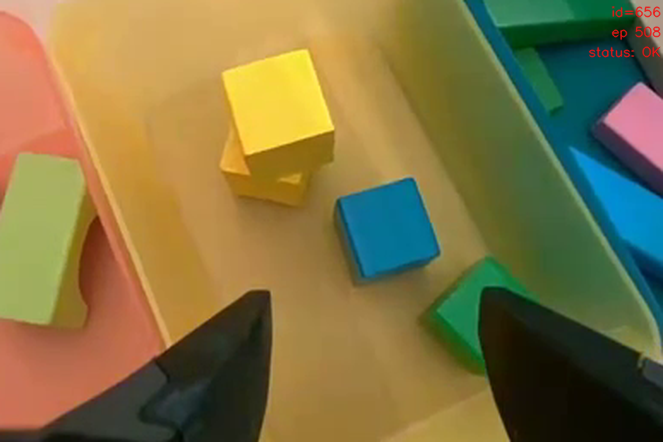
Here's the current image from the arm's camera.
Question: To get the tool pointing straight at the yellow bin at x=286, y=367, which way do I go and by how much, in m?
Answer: 0.023 meters left / 0.070 meters down

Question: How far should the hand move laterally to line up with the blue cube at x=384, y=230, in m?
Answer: 0.012 meters right

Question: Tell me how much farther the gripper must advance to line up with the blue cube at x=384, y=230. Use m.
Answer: 0.086 meters

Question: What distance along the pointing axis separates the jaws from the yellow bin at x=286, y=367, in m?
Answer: 0.087 meters

